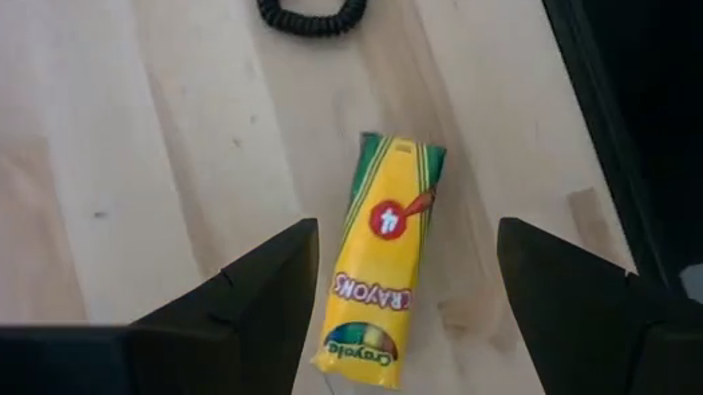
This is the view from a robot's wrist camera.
In the left-right direction, the Crayola crayon box seen at (384, 263) is displaced from the claw by 0.5 cm to the left.
Measured in the wrist cam image, the Crayola crayon box seen at (384, 263)'s vertical distance from the end effector's aim line is 3.9 cm down.
Depth-wise, along the approach, the Crayola crayon box seen at (384, 263) lies in front of the fingers by 4.5 cm.
